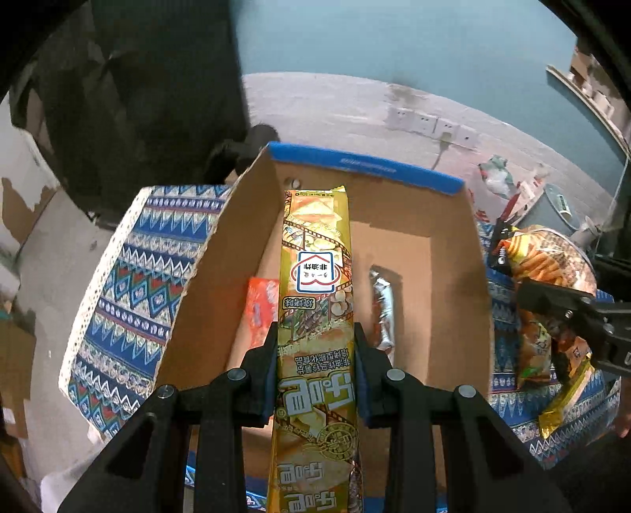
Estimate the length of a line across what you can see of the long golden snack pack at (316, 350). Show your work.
Actual span ≈ 3.2 cm
Edges: (276, 350), (354, 350)
Span in the image = 354 - 276 = 78 px
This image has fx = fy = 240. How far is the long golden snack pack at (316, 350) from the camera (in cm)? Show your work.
Distance from the camera = focal length × actual span / span in the image = 240 × 3.2 / 78 = 9.8 cm
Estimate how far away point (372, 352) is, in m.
0.091
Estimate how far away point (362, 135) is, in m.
0.765
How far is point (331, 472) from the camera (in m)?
0.072
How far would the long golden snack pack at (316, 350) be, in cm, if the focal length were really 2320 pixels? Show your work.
Distance from the camera = focal length × actual span / span in the image = 2320 × 3.2 / 78 = 95.2 cm
